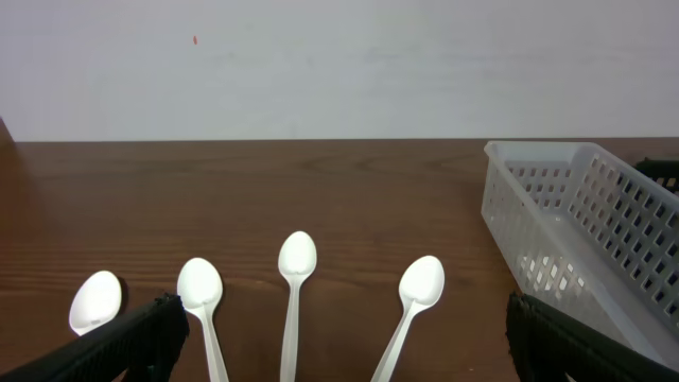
is the camera less than 3 centimetres away from the spot at (588,345)
Answer in JSON. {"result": false}
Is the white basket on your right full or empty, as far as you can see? The visible part of the white basket is empty.
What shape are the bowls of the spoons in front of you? Oval
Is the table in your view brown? Yes, the table is brown.
Can you tell me which is farther away, the spoon handles at pixel (291,334) or the spot at (24,249)? Answer in JSON. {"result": "spot at (24,249)"}
Please identify which of the spot at (427,339) and the spot at (290,279) is nearest the camera. Answer in JSON. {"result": "spot at (427,339)"}
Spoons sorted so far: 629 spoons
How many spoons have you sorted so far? 629 spoons
